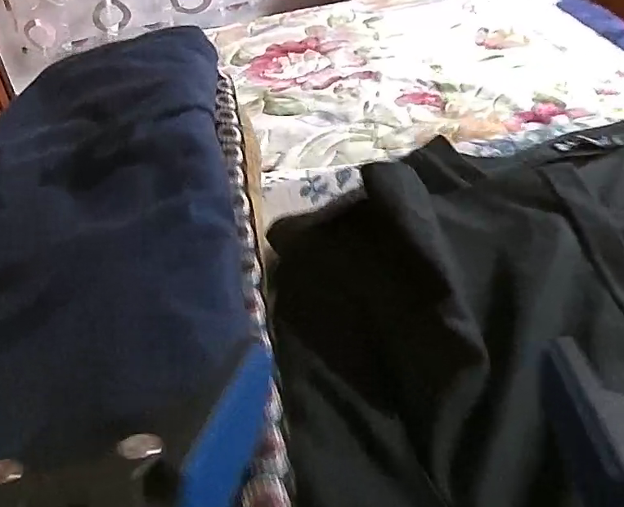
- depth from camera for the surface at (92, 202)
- Roughly 19.9 centimetres.
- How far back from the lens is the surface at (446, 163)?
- Around 27.1 centimetres.
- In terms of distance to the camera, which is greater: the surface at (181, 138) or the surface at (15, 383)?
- The surface at (181, 138), it's more distant.
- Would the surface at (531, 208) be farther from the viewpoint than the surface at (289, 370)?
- yep
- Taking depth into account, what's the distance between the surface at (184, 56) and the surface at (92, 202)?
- Close to 10.9 centimetres.
